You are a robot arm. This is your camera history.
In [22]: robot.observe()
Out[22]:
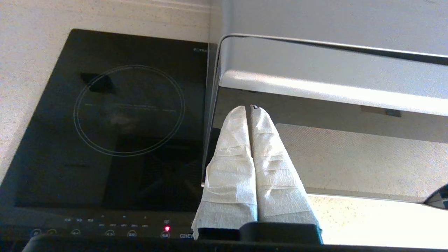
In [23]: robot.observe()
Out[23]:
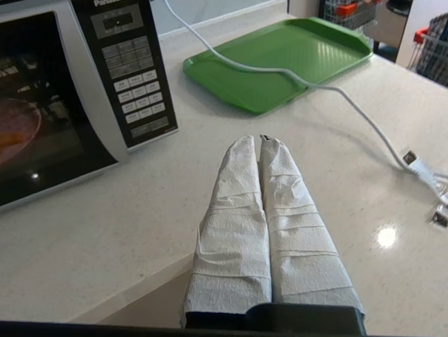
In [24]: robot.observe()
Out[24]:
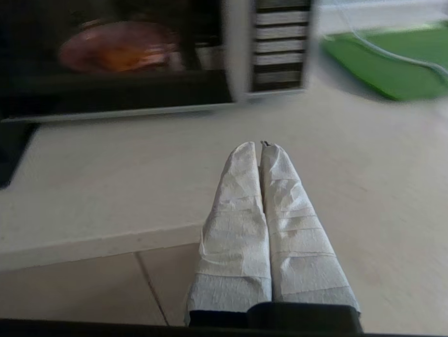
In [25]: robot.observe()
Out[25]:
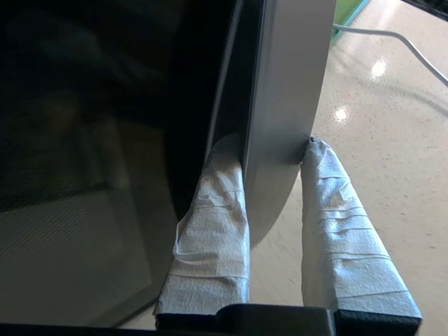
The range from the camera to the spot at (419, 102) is 49.5 cm.
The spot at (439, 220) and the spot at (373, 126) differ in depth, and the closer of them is the spot at (439, 220).
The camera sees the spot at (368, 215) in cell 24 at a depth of 38.4 cm.
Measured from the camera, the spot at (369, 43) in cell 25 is 58.7 cm away.
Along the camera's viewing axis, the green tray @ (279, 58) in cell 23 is 84.2 cm out.
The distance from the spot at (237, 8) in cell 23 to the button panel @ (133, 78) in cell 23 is 61.4 cm.
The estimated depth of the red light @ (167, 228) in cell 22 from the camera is 31.0 cm.
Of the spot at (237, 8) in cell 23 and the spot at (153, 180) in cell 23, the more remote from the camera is the spot at (237, 8) in cell 23.
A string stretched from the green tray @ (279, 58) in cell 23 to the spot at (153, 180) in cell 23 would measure 48.8 cm.
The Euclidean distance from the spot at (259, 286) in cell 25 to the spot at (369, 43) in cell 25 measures 49.5 cm.
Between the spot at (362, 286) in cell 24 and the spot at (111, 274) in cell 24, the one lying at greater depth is the spot at (111, 274) in cell 24.
